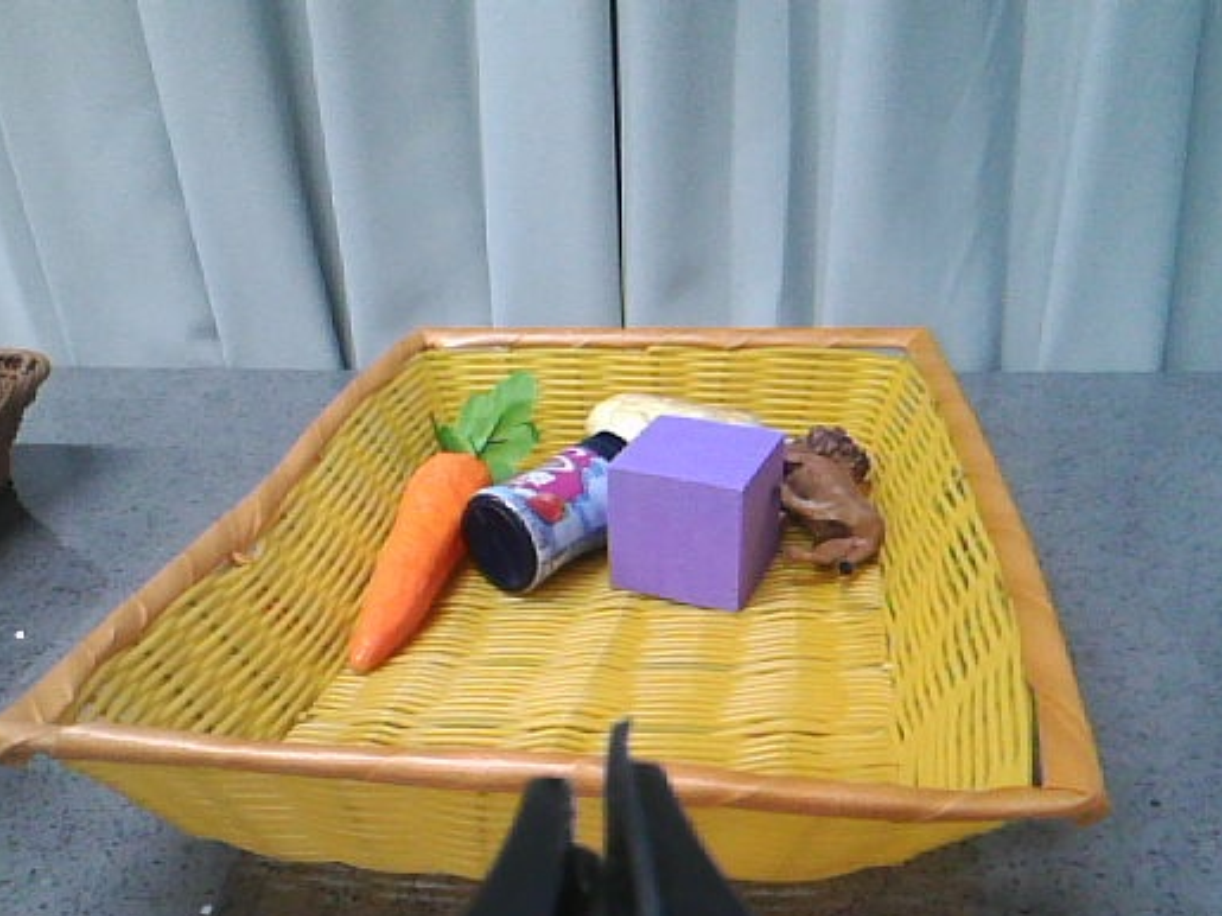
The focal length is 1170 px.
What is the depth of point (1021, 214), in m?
0.715
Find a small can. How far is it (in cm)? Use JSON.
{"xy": [527, 523], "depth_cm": 49.0}
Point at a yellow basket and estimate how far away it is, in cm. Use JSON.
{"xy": [872, 717], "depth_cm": 41.9}
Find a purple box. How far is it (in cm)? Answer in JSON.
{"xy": [696, 480], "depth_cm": 46.8}
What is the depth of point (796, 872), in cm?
33.2
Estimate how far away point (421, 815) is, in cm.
31.4
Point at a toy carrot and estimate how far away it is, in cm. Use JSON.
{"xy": [492, 437], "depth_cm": 57.2}
